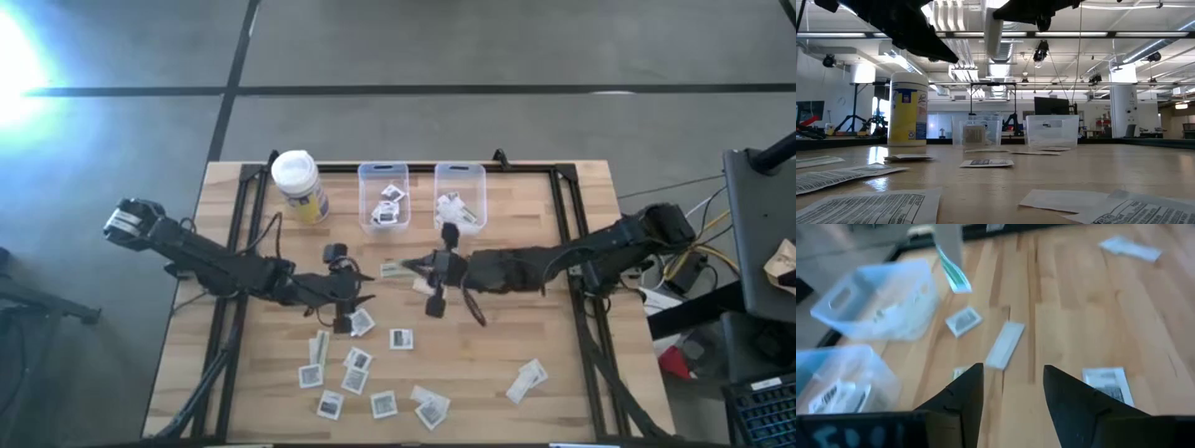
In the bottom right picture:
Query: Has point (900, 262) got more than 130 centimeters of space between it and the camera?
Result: Nope.
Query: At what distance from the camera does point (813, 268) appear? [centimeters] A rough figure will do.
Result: Approx. 289 centimeters.
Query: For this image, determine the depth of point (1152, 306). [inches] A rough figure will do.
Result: Approx. 12 inches.
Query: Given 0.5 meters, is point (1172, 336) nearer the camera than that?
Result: Yep.
